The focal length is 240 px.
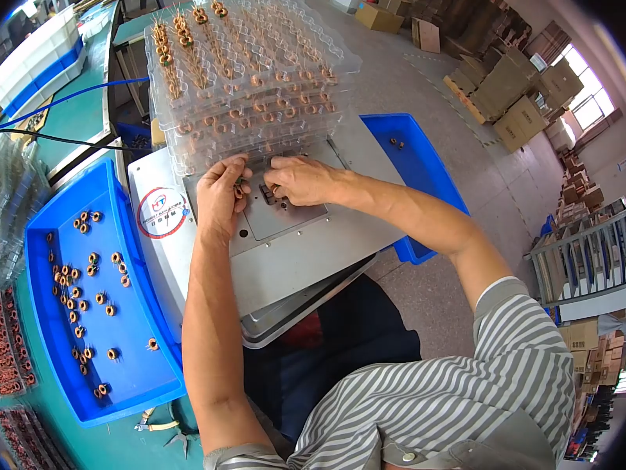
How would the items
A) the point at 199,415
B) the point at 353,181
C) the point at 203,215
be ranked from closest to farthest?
the point at 199,415
the point at 203,215
the point at 353,181

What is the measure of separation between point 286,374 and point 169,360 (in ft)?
0.86

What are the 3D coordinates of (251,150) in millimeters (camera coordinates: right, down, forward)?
(-103, -146, 383)

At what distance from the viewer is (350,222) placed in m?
0.43

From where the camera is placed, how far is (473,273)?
10.48 inches

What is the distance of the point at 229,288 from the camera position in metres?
0.31

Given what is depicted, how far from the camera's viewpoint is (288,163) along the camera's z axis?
0.35 m

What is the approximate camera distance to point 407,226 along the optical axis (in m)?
0.34

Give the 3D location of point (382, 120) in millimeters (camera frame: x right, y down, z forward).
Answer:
(220, -359, 670)

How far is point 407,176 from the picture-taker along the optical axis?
2.286ft

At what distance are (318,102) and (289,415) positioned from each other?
1.865ft

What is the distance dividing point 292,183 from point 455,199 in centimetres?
54.1

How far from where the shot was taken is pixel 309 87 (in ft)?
1.06

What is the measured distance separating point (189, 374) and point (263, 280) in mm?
178

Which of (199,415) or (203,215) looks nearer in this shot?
(199,415)

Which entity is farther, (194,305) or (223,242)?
(223,242)

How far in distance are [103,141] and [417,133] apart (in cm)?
91.0

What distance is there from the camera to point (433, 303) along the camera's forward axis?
120.1cm

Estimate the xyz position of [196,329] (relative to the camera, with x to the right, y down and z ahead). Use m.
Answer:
(-0.145, 0.117, 0.256)

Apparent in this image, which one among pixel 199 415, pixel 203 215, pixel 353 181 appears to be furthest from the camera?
pixel 353 181

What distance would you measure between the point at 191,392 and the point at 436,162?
0.80m

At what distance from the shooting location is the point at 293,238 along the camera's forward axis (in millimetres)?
381
